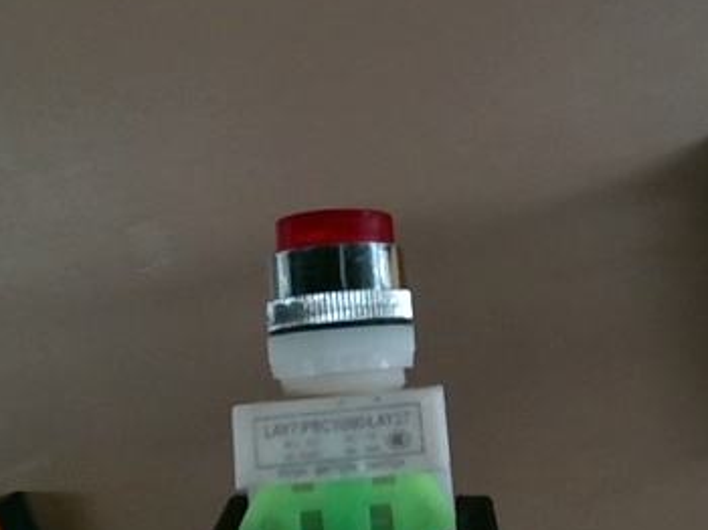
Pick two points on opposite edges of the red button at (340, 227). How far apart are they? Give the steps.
Actual size ≈ 2.2 cm
Endpoints: (278, 232), (393, 223)
Size in pixels = √((393 - 278)² + (232 - 223)²) = 115 px
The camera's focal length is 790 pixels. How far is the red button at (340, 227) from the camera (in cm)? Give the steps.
Distance from the camera = focal length · actual size / size in pixels = 790 · 2.2 / 115 = 15.1 cm
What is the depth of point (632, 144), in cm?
43.3
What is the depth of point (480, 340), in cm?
46.1
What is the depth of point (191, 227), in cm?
47.7
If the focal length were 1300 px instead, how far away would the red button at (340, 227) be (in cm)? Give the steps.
Distance from the camera = focal length · actual size / size in pixels = 1300 · 2.2 / 115 = 24.9 cm
